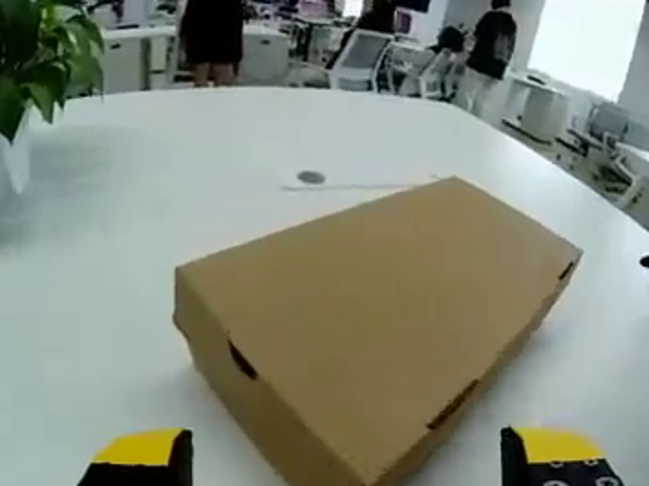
Prompt: Tell me how far it is between the small dark disc at x=313, y=179 and the closed brown cardboard shoe box at x=383, y=316.
A. 169.3 centimeters
B. 36.0 centimeters
C. 78.0 centimeters
Response: B

Prompt: Which one's nearer, the small dark disc at x=313, y=179 or the spot at pixel x=229, y=485?
A. the spot at pixel x=229, y=485
B. the small dark disc at x=313, y=179
Response: A

Prompt: What distance is the spot at pixel x=231, y=187 from the camera at?
A. 48.8 centimeters
B. 23.3 centimeters
Response: A

Prompt: The closed brown cardboard shoe box at x=383, y=316 vs the spot at pixel x=148, y=141: is the first one nearer the camera?
A. No
B. Yes
Response: B

